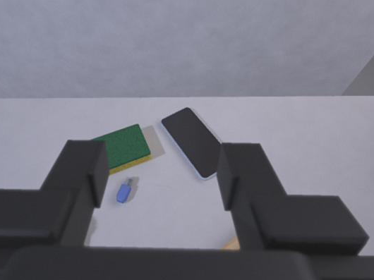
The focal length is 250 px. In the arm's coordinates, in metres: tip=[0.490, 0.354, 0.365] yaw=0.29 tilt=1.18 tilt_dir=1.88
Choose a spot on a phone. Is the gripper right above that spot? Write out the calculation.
Phone: pixel (193, 142)
Where the gripper would land if lowered vertically: (169, 257)
Gap right in the picture: about 0.043 m
Gap up in the picture: about 0.185 m
Picture right, in the arm's axes = (cos(yaw), sin(yaw)) = (cos(0.29), sin(0.29)) = (0.958, 0.286)
Picture up, in the arm's axes = (-sin(yaw), cos(yaw)) = (-0.286, 0.958)
Move = gap right * picture right + gap up * picture up = 0.043 * (0.958, 0.286) + 0.185 * (-0.286, 0.958) = (-0.012, 0.190) m
Goal = tip + move = (0.490, 0.354) + (-0.012, 0.190) = (0.478, 0.544) m
Length of the move = sqrt((-0.012)^2 + 0.190^2) = 0.190 m
Lined up (within 0.02 m)? 0.190 >= 0.02, so no
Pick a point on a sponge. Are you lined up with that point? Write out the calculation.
Sponge: pixel (125, 148)
Where the gripper would land if lowered vertically: (169, 257)
Gap right in the picture: about -0.075 m
Gap up in the picture: about 0.161 m
Picture right, in the arm's axes = (cos(yaw), sin(yaw)) = (cos(0.29), sin(0.29)) = (0.958, 0.286)
Picture up, in the arm's axes = (-sin(yaw), cos(yaw)) = (-0.286, 0.958)
Move = gap right * picture right + gap up * picture up = -0.075 * (0.958, 0.286) + 0.161 * (-0.286, 0.958) = (-0.118, 0.133) m
Goal = tip + move = (0.490, 0.354) + (-0.118, 0.133) = (0.372, 0.487) m
Length of the move = sqrt((-0.118)^2 + 0.133^2) = 0.178 m
Lined up (within 0.02 m)? 0.178 >= 0.02, so no
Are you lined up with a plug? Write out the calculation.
Plug: pixel (124, 190)
Where the gripper would land if lowered vertically: (169, 257)
Gap right in the picture: about -0.072 m
Gap up in the picture: about 0.091 m
Picture right, in the arm's axes = (cos(yaw), sin(yaw)) = (cos(0.29), sin(0.29)) = (0.958, 0.286)
Picture up, in the arm's axes = (-sin(yaw), cos(yaw)) = (-0.286, 0.958)
Move = gap right * picture right + gap up * picture up = -0.072 * (0.958, 0.286) + 0.091 * (-0.286, 0.958) = (-0.095, 0.067) m
Goal = tip + move = (0.490, 0.354) + (-0.095, 0.067) = (0.395, 0.421) m
Length of the move = sqrt((-0.095)^2 + 0.067^2) = 0.116 m
Lined up (within 0.02 m)? 0.116 >= 0.02, so no
